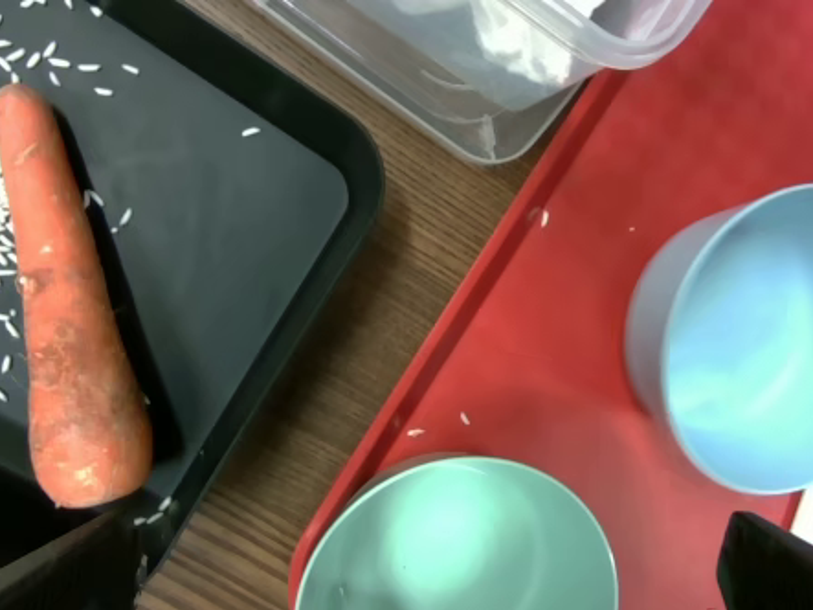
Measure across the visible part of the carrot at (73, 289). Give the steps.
Physical span ≈ 13.6 cm
Edges: (56, 124), (97, 504)
Span in the image = √((97 − 56)² + (504 − 124)²) = 382 px
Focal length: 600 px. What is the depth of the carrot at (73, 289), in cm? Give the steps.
Depth = focal length × physical span / span in the image = 600 × 13.6 / 382 = 21.4 cm
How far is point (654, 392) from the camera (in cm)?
25.0
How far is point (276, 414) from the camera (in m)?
0.246
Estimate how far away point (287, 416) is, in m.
0.247
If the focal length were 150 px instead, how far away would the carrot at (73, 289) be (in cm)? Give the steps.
Depth = focal length × physical span / span in the image = 150 × 13.6 / 382 = 5.3 cm
